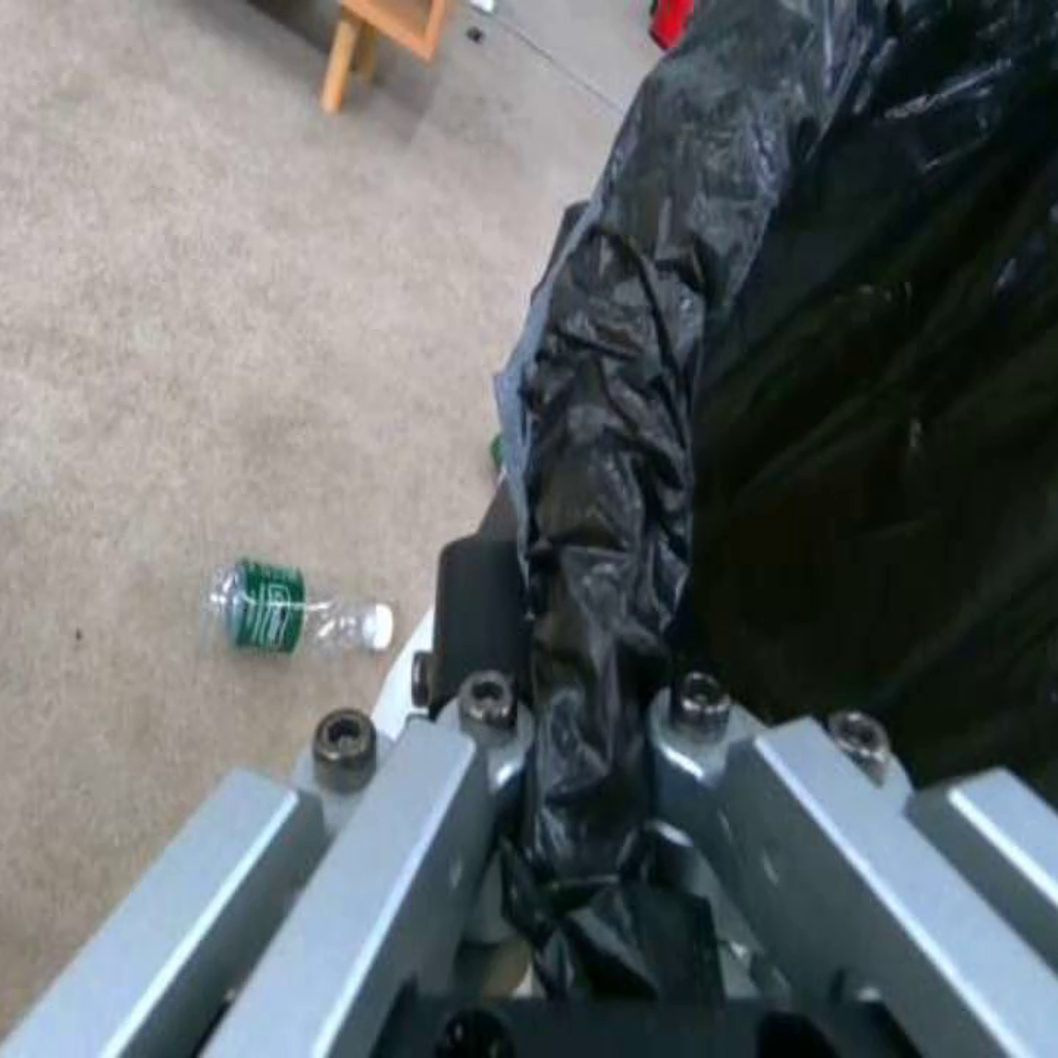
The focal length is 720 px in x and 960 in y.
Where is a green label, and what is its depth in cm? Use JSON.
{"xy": [269, 619], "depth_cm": 60.7}
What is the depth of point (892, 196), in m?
0.17
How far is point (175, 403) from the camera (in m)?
0.75
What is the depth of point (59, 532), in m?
0.62
